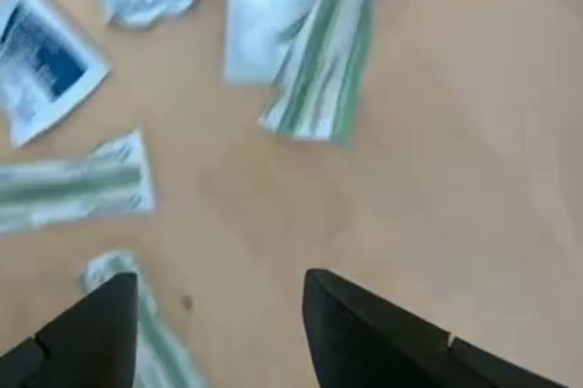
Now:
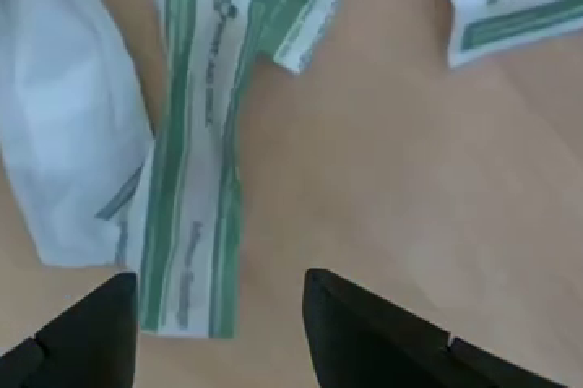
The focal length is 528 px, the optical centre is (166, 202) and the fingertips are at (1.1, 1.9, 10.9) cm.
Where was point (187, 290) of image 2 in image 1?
[320, 105]
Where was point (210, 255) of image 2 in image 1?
[340, 82]
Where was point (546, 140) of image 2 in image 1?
[581, 34]
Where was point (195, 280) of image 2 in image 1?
[327, 98]
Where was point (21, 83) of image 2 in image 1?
out of view
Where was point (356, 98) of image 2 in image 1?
out of view
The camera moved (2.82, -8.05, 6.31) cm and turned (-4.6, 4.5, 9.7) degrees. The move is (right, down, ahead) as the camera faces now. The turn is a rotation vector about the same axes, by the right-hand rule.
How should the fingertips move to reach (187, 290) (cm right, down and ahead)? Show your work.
In image 1: (320, 105)
Lens distortion: small
Without the rotation = (320, 105) rotated by (4.6, -4.5, -9.7) degrees = (257, 41)
Disparity in y = 41 - 290 = -249 px
Pixels from centre = 41 - 202 = -161 px
Depth = (focal length · move down - pixels from centre · move ahead) / disparity = (528 · (-8.05) - (-161) · 6.31) / (-249) = (-4250.4 - (-1015.91)) / (-249) = -3234.49 / (-249) = 13.0 cm
Right of the camera = (x - centre x) · depth / focal length = (187 - 166) · 13.0 / 528 = 0.5 cm
Down from the camera = (y - centre y) · depth / focal length = (290 - 202) · 13.0 / 528 = 2.2 cm
Offset = (right, down, depth) - fingertips = (0.5, 2.2, 13.0) - (1.1, 1.9, 10.9) = (-0.6, 0.3, 2.1) cm
Between the fingers? no
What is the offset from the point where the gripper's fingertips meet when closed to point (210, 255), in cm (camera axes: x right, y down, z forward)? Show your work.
In image 1: (340, 82)
Lens distortion: small
Without the rotation = (340, 82) rotated by (4.6, -4.5, -9.7) degrees = (273, 15)
Disparity in y = 15 - 255 = -240 px
Pixels from centre = 15 - 202 = -187 px
Depth = (focal length · move down - pixels from centre · move ahead) / disparity = (528 · (-8.05) - (-187) · 6.31) / (-240) = (-4250.4 - (-1179.97)) / (-240) = -3070.43 / (-240) = 12.8 cm
Right of the camera = (x - centre x) · depth / focal length = (210 - 166) · 12.8 / 528 = 1.1 cm
Down from the camera = (y - centre y) · depth / focal length = (255 - 202) · 12.8 / 528 = 1.3 cm
Offset = (right, down, depth) - fingertips = (1.1, 1.3, 12.8) - (1.1, 1.9, 10.9) = (0.0, -0.6, 1.9) cm
Between the fingers? no
